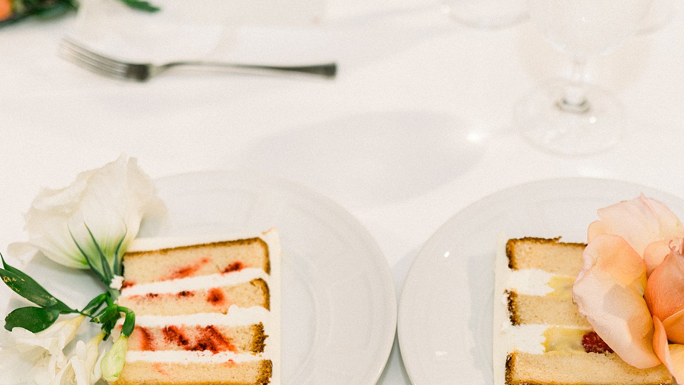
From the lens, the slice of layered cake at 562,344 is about 22.7in away.
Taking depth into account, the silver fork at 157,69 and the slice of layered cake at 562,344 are 14.2in apart.
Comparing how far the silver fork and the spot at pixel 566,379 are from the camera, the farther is the silver fork.
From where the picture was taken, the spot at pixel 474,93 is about 30.0in away.
